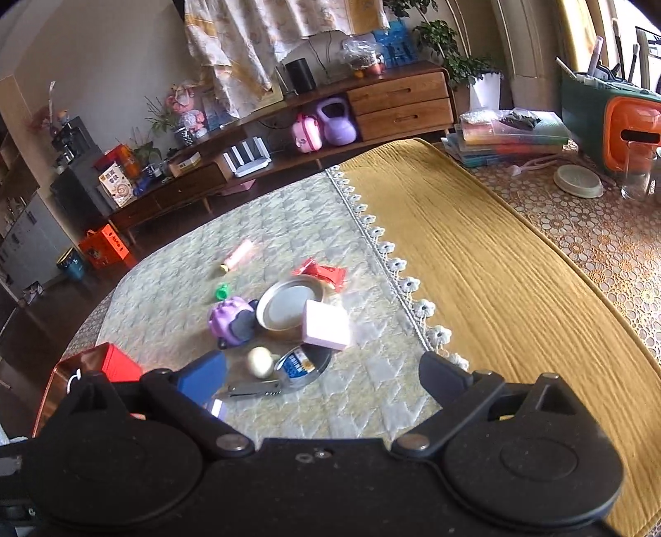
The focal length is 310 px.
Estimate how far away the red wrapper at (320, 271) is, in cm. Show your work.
Actual size ≈ 5.3 cm
Endpoints: (302, 264), (345, 282)
Apparent size = √((345 - 302)² + (282 - 264)²) = 47 px
Distance = focal length · actual size / apparent size = 310 · 5.3 / 47 = 35.0 cm
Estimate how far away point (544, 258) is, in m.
0.26
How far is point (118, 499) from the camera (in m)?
0.03
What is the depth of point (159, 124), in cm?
164.0
